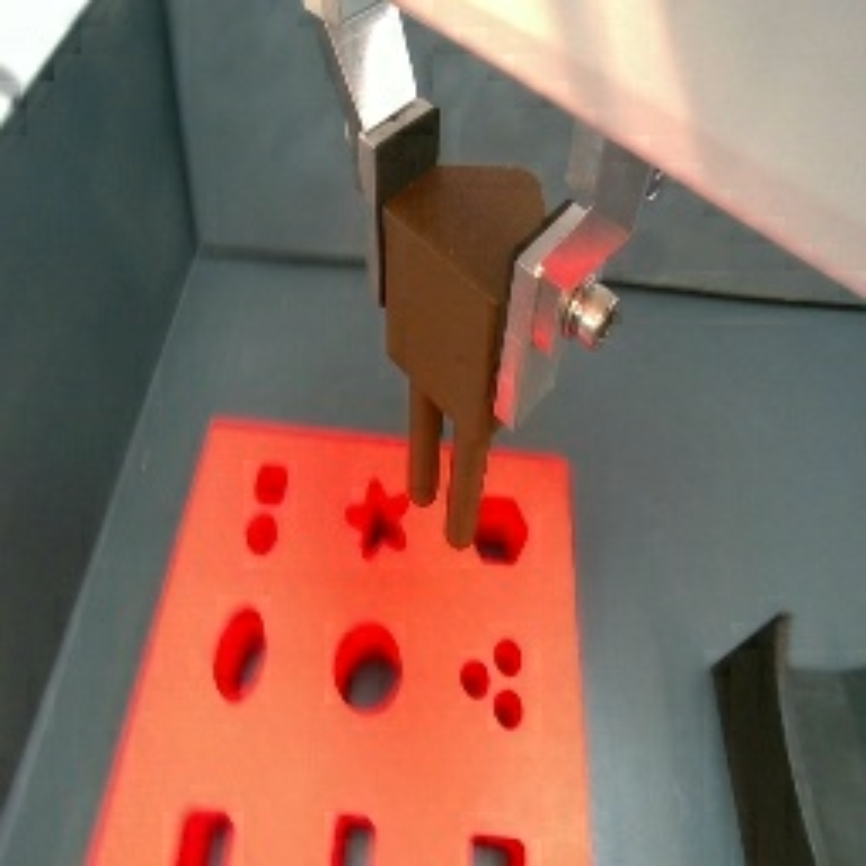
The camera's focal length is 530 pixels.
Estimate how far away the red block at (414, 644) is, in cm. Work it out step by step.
Physical size ≈ 22.8 cm
Edges: (150, 644), (576, 644)
Apparent size = 576 − 150 = 426 px
Distance = focal length × physical size / apparent size = 530 × 22.8 / 426 = 28.4 cm
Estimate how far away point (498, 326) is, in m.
0.12
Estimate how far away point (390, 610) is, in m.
0.29
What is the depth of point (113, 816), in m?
0.25
